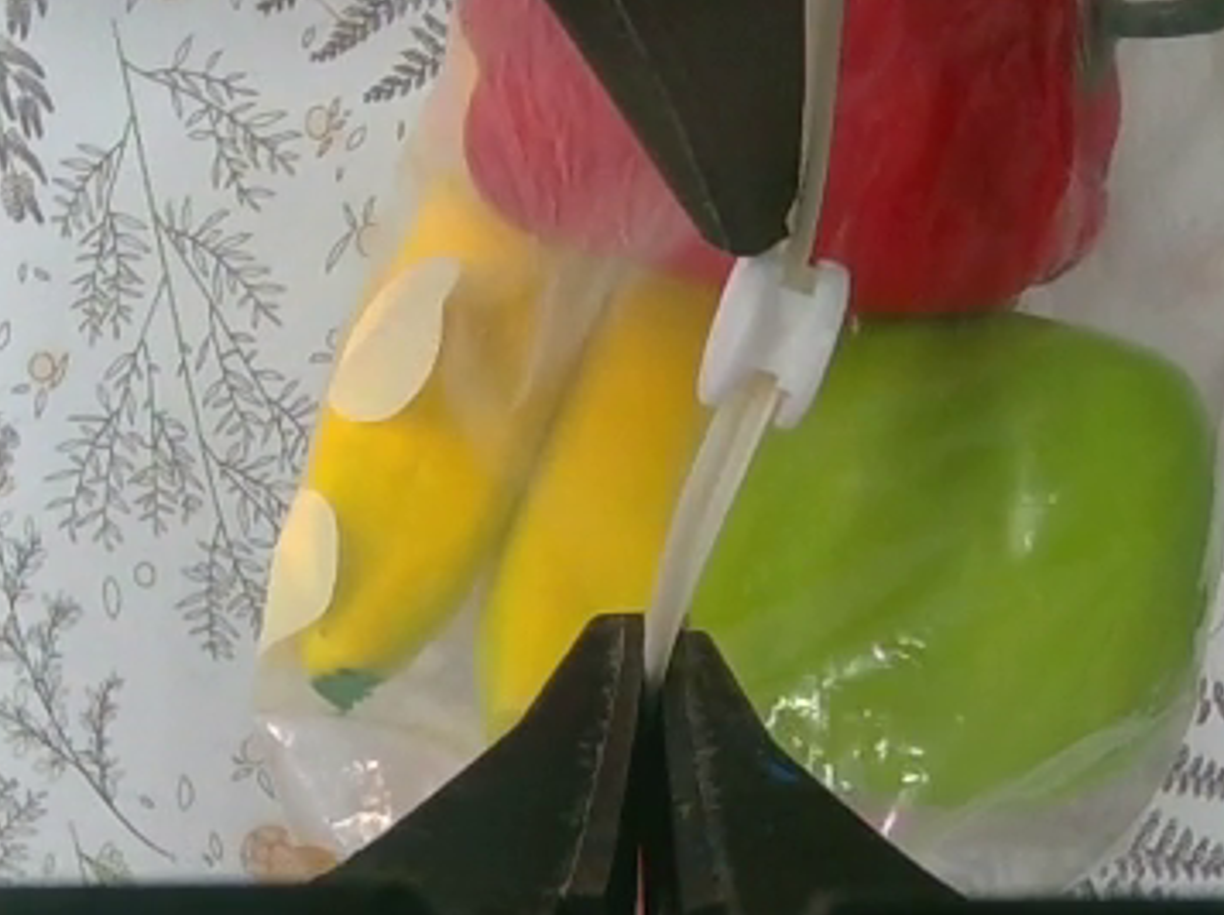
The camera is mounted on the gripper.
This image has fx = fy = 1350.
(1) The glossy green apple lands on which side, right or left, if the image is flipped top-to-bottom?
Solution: right
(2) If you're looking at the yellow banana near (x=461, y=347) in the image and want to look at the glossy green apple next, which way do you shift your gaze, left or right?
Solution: right
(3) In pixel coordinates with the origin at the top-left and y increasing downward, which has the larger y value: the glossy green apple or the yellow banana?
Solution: the glossy green apple
